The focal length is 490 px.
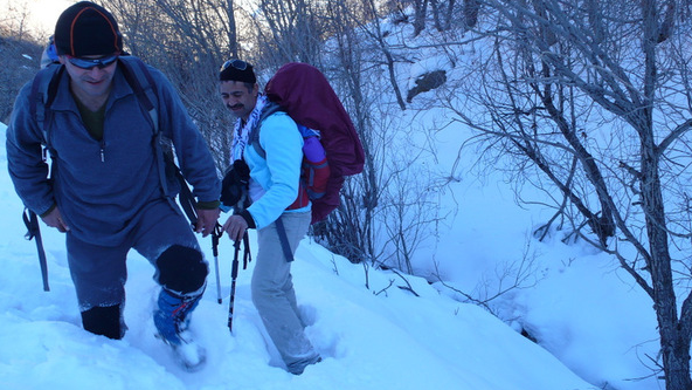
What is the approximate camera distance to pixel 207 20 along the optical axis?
10.0 m

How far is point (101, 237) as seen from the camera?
6.97 ft

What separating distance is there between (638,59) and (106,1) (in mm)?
10533

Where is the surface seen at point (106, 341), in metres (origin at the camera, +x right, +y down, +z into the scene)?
(-1.03, 0.63, 2.15)

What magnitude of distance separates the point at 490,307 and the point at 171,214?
23.1 ft

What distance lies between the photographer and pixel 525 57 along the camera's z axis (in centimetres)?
576

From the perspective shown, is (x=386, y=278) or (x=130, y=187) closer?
(x=130, y=187)

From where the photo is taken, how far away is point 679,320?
4704 millimetres

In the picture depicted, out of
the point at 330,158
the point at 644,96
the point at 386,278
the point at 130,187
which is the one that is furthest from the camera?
the point at 386,278

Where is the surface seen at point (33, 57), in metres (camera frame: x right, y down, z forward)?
(-13.59, -5.95, 21.92)

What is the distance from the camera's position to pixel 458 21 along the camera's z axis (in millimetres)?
5411

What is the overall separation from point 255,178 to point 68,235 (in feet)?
2.79

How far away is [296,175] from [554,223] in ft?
26.8

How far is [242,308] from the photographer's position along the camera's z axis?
2948 millimetres

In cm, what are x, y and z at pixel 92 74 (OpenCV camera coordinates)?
(-93, -44, 185)

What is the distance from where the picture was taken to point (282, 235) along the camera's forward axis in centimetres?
243

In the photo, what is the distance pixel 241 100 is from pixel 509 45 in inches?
160

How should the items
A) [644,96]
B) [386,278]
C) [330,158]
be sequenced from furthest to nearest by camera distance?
1. [386,278]
2. [644,96]
3. [330,158]

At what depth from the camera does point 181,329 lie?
89.1 inches

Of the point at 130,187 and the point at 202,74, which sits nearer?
the point at 130,187

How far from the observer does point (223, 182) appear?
101 inches

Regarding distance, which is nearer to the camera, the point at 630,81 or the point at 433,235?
the point at 630,81

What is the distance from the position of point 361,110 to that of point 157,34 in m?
5.35
